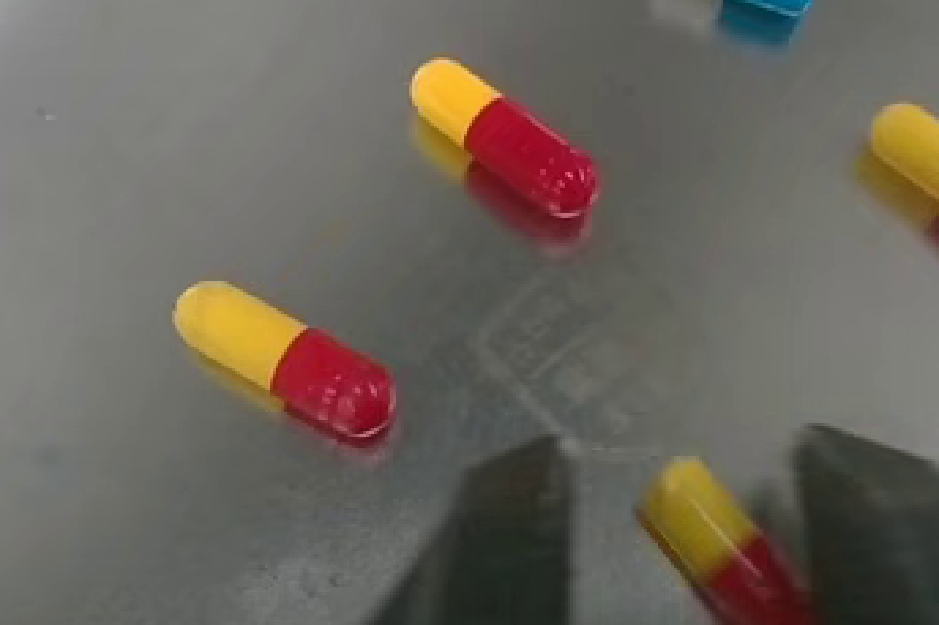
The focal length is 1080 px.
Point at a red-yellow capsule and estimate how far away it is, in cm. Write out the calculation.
Position in the image: (334, 388)
Edges: (178, 298), (391, 421)
Size in the image = √((391 − 178)² + (421 − 298)²) = 246 px
True size ≈ 2.5 cm
Distance from the camera = focal length × true size / size in the image = 1080 × 2.5 / 246 = 11.0 cm
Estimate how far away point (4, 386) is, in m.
0.104
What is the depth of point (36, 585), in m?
0.097
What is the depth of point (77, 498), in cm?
10.1
